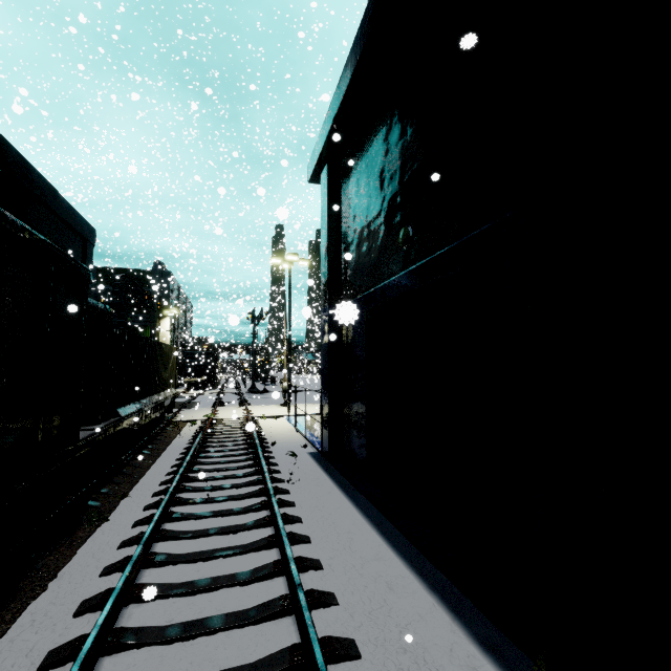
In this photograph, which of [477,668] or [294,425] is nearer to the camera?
[477,668]

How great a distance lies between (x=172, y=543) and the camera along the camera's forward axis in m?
5.57

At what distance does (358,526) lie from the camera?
20.9 ft

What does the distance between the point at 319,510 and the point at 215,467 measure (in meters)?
4.34

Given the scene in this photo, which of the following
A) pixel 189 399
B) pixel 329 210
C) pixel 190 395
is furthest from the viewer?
pixel 190 395

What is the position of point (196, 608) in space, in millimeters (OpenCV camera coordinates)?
(-1687, 3317, 4074)

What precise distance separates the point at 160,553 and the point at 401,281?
255 inches

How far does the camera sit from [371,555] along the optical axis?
5.41 meters

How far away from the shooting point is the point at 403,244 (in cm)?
692

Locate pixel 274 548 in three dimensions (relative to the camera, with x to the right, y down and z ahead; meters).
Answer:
(-0.98, 3.42, 5.38)

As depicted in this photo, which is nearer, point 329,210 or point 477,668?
point 477,668

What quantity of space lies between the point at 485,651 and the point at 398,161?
27.1 feet

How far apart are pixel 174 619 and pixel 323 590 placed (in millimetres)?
1756

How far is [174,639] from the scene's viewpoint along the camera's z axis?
3566 millimetres

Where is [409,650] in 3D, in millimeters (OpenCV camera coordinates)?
(776, 3309, 3523)

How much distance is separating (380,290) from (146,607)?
7.04m

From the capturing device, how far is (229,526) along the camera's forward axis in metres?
6.06

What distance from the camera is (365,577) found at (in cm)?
478

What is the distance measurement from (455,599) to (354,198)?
9.68m

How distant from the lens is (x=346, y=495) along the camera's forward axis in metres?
7.92

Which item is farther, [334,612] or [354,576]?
[354,576]

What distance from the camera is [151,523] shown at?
5.67m

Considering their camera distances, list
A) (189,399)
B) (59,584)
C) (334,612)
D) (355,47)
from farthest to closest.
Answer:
(189,399), (355,47), (59,584), (334,612)
